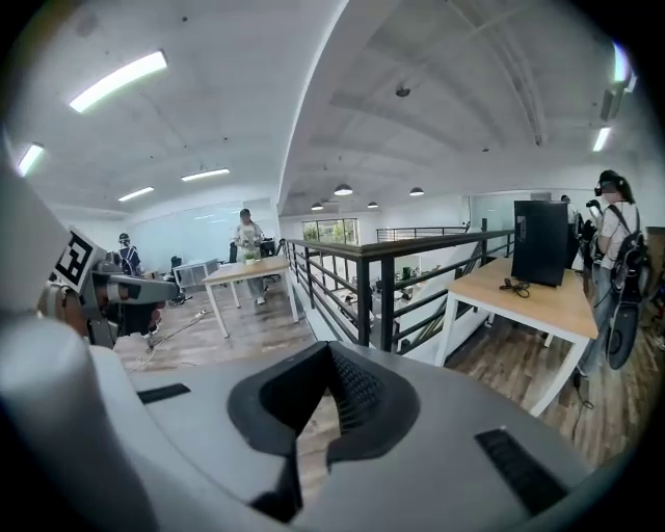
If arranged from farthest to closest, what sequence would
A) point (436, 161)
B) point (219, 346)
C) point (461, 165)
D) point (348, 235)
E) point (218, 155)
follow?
point (348, 235)
point (436, 161)
point (461, 165)
point (218, 155)
point (219, 346)

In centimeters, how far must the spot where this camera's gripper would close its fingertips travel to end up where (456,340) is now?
164.8

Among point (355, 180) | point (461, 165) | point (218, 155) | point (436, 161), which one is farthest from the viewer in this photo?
point (355, 180)

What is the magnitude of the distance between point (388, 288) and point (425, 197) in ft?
23.228

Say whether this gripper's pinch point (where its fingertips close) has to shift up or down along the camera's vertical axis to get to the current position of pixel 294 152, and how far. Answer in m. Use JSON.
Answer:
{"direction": "up", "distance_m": 1.493}

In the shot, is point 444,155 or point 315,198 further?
point 315,198

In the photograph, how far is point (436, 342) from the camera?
114.8 cm

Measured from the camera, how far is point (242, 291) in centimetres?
327.8

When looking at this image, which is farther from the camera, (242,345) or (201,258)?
(201,258)

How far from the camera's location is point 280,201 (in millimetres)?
4300

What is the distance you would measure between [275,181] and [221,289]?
142.30 inches

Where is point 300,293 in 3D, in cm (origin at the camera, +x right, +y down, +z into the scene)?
(-52.5, 52.8, 270.2)

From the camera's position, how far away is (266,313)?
2229 mm

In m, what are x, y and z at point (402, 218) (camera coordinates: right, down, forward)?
(3.534, -2.205, 7.152)

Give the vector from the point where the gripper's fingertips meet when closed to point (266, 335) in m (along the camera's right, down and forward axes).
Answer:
(-0.749, 0.792, 1.576)

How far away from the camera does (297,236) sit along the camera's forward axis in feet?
25.115

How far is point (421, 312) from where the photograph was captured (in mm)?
2895

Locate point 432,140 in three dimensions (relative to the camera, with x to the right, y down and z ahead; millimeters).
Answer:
(2987, -3597, 3404)

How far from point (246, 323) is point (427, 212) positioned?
736.5 cm

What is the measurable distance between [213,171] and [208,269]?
263.5 centimetres

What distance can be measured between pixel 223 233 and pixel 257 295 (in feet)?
9.938

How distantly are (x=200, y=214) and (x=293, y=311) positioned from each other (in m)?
4.673

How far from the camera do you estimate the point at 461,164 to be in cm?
396.4

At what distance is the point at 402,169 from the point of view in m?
5.643

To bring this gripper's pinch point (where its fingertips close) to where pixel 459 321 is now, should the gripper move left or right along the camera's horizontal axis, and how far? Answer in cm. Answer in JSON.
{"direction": "right", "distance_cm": 138.0}

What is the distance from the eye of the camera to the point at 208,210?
4.045 metres

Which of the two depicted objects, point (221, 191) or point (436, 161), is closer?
point (221, 191)
